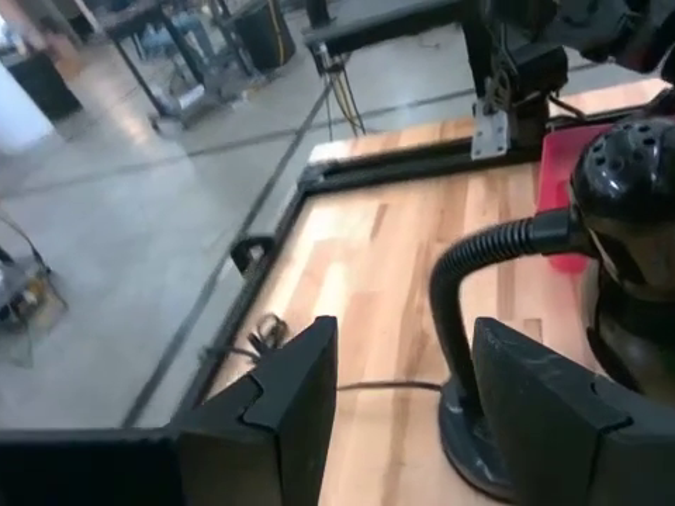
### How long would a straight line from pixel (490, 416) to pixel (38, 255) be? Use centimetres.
around 345.7cm

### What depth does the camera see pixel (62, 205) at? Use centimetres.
around 379.2cm

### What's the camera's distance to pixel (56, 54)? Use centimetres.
around 499.8cm

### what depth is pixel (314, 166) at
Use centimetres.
around 81.4cm

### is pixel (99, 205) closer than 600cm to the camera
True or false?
true

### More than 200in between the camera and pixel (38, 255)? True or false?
false

